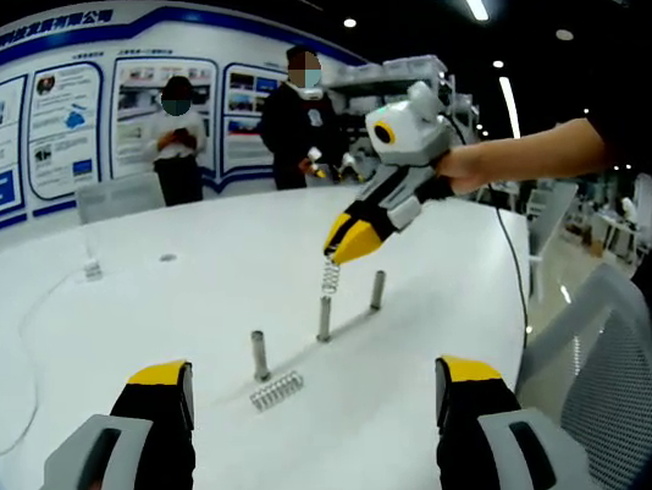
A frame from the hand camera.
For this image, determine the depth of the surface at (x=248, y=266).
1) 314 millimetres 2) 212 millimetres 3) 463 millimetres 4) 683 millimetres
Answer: 3
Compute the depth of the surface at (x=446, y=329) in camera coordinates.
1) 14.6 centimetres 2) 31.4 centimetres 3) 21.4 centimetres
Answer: 2
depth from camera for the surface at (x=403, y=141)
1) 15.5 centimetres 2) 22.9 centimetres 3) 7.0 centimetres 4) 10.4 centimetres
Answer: 2
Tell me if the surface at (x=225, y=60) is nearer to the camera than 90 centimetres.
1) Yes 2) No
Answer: 2
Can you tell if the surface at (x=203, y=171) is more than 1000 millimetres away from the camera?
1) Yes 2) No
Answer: 1
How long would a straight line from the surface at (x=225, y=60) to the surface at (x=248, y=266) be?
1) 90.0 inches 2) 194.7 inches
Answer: 1
